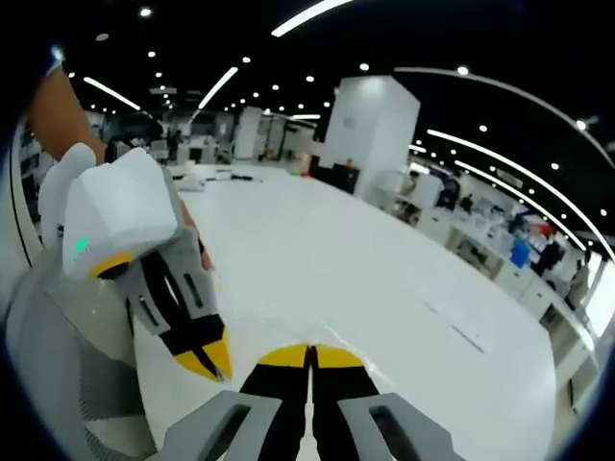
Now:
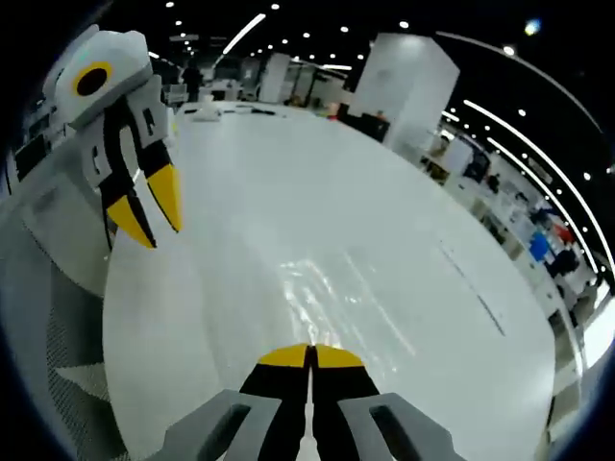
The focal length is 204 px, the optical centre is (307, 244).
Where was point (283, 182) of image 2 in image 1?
[271, 259]
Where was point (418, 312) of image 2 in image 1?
[396, 353]
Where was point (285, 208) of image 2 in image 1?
[277, 284]
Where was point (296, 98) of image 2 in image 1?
[269, 152]
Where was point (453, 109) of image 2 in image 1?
[418, 142]
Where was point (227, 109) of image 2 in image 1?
[208, 177]
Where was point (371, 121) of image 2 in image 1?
[342, 171]
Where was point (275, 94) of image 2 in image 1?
[249, 150]
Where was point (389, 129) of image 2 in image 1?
[359, 176]
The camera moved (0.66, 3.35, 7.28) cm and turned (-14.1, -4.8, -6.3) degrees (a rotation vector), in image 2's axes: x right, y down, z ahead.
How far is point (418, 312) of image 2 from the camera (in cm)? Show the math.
Match in image 1: (396, 353)
Lens distortion: too large to triangulate
Depth ~ 24.0 cm
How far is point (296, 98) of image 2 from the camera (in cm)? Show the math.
Match in image 1: (269, 152)
Lens distortion: too large to triangulate
Depth ~ 397.8 cm
